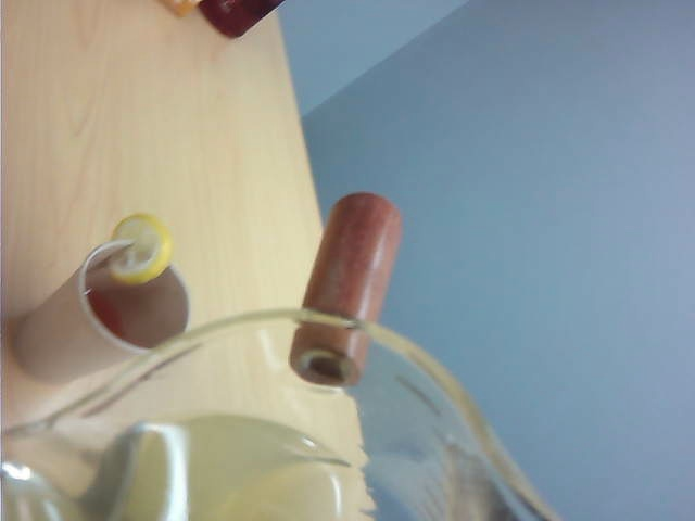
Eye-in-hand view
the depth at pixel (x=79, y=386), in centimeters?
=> 34.6 cm
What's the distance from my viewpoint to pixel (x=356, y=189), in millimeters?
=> 2166 mm
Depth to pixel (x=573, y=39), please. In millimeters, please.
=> 1763 mm
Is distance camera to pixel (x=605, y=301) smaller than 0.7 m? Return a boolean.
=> False
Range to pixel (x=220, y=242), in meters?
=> 0.542 m
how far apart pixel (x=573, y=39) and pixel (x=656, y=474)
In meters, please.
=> 1.423 m
